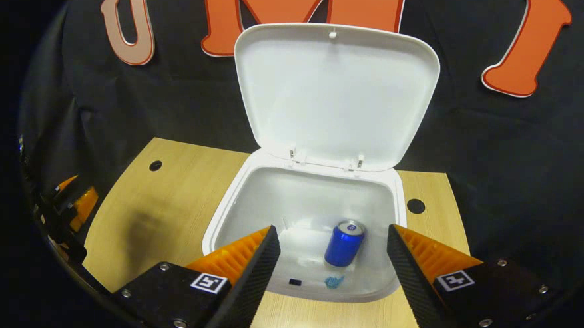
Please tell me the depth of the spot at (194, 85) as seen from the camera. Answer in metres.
0.405 metres
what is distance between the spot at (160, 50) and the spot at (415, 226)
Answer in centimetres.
72.2 centimetres
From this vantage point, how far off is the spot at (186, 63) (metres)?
0.353 metres
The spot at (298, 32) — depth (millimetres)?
140 millimetres
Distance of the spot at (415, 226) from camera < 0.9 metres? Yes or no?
Yes
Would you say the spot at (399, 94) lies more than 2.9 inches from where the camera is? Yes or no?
Yes
